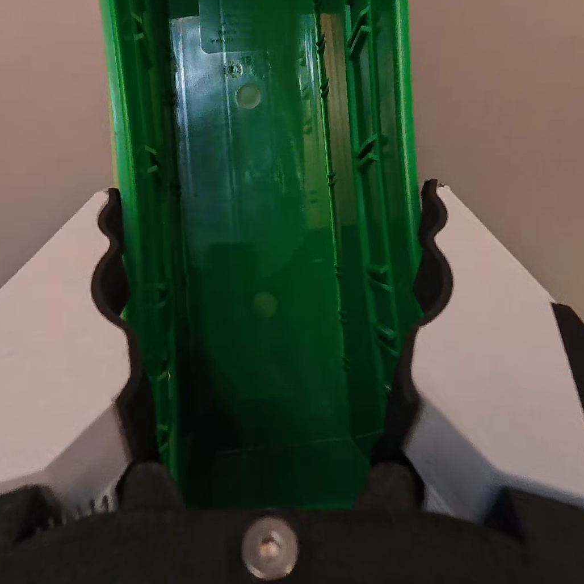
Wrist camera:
I want to know how far the spot at pixel (530, 127) is from the camera.
a. 29.3 cm
b. 43.2 cm
=> a. 29.3 cm
Of the spot at pixel (92, 212) and the spot at pixel (20, 407), which lies nearer to the camera?
a. the spot at pixel (20, 407)
b. the spot at pixel (92, 212)
=> a. the spot at pixel (20, 407)
how much deeper in the frame is the spot at pixel (166, 100) than the spot at pixel (32, 394)
a. 34.6 cm
b. 12.4 cm
c. 20.7 cm
d. 57.9 cm
=> b. 12.4 cm
The spot at pixel (82, 391) — depth?
a. 7.2 cm
b. 4.4 cm
c. 11.8 cm
=> a. 7.2 cm
the depth at the spot at pixel (583, 379)?
a. 11.4 cm
b. 7.7 cm
c. 25.2 cm
d. 17.0 cm
=> b. 7.7 cm
